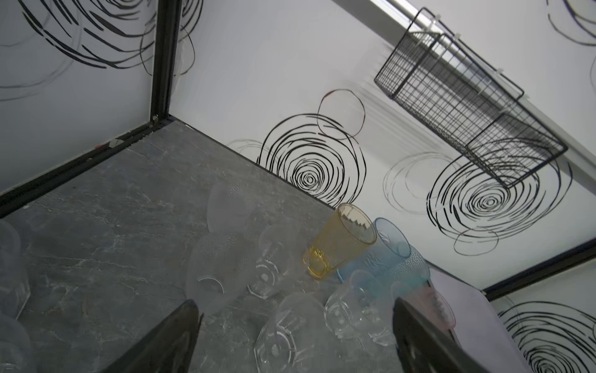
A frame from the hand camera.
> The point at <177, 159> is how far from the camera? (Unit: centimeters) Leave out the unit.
45
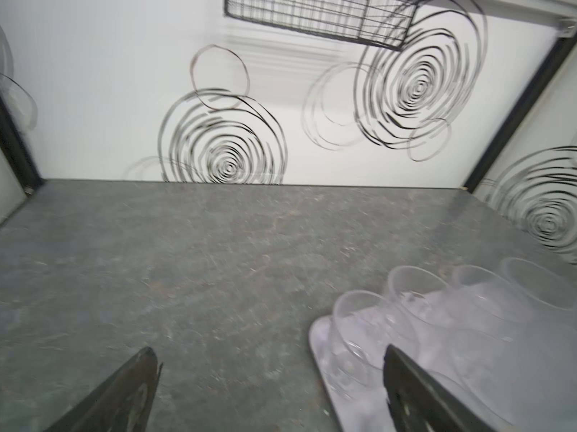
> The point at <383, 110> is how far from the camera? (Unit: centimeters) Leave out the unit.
64
